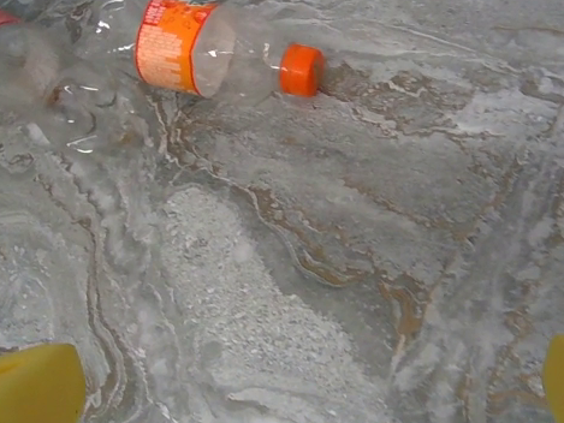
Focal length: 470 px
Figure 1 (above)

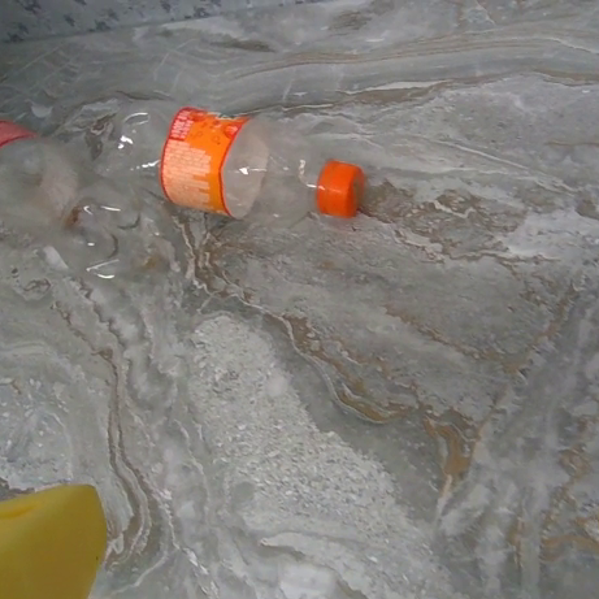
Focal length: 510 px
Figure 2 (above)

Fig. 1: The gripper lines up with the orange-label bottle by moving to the left.
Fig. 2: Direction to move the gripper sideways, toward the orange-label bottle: left.
